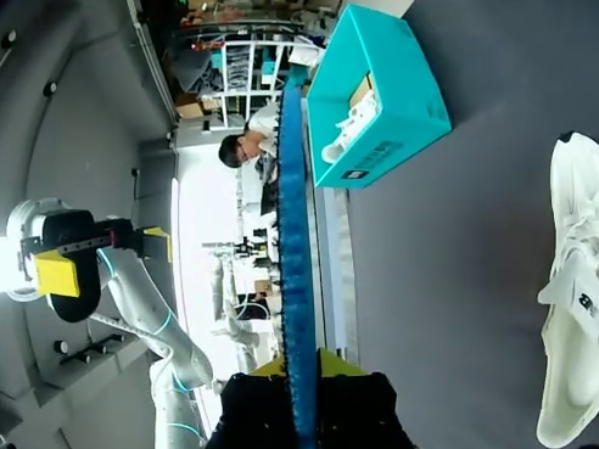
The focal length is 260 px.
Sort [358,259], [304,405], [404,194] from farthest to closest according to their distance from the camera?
[358,259] > [404,194] > [304,405]

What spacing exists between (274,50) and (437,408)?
399.8 centimetres

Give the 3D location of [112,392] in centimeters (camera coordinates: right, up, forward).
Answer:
(-282.7, -233.0, 238.5)

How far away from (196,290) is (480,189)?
482.6cm

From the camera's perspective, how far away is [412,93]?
1.109 ft

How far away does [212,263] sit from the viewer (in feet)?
5.081

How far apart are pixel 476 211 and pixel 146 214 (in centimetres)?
521.9

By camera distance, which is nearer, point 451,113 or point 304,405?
point 304,405

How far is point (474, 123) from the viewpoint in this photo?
29.8 cm

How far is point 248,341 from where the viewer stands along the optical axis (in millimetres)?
1543

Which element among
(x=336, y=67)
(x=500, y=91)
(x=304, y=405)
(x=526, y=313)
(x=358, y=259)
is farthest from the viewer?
(x=358, y=259)

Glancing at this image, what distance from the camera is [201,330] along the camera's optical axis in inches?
169.31

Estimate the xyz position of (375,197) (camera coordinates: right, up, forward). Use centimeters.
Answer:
(19.3, 7.1, 63.3)

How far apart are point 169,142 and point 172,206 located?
4.462ft

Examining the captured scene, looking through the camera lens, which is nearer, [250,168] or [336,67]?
[336,67]

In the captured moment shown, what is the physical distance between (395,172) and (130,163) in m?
5.120

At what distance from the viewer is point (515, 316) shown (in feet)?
0.755

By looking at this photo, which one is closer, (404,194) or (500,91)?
(500,91)

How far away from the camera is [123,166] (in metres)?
3.811

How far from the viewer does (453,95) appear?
330mm

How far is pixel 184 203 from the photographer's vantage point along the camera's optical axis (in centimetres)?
460.5

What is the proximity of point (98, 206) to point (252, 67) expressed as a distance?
3.030 meters

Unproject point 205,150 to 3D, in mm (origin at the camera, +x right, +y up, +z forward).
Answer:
(-1895, 1534, 4786)
